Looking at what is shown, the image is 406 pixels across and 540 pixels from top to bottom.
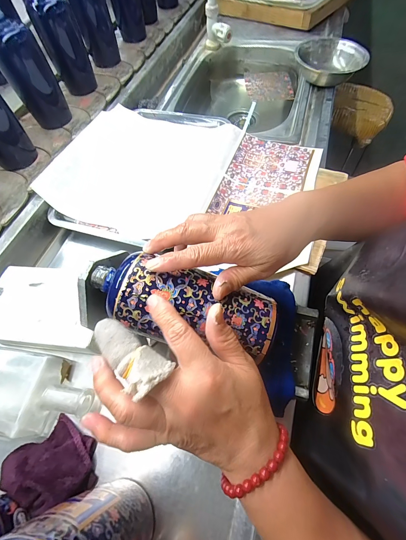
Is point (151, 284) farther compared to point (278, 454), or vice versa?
point (151, 284)

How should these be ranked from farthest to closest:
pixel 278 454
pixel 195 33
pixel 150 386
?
pixel 195 33
pixel 278 454
pixel 150 386

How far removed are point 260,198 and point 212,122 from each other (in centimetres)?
22.7

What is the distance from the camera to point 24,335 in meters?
0.331

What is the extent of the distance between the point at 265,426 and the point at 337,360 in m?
0.115

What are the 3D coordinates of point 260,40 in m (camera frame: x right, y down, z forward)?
(0.185, -0.721, 0.776)

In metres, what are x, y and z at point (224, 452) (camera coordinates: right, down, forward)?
(0.017, 0.135, 0.188)

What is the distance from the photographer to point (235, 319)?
0.236 meters

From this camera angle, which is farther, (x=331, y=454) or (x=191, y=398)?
(x=331, y=454)

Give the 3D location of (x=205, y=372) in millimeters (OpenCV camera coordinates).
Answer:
(3, 73, 180)

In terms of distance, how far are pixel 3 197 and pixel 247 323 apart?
0.524 m

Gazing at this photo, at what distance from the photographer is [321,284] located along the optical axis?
0.347 meters

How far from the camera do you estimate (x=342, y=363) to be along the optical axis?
0.804 feet

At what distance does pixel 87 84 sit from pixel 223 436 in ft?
2.664

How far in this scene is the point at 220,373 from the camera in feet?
0.596

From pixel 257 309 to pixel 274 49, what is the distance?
0.893 m

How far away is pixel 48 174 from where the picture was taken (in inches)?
18.91

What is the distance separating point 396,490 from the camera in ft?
0.557

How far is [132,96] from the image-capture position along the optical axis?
63.3 centimetres

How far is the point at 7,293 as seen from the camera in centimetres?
37.1

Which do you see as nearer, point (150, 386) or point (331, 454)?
point (150, 386)

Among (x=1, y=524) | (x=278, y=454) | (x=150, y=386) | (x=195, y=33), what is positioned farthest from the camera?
(x=195, y=33)

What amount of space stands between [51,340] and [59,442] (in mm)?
116
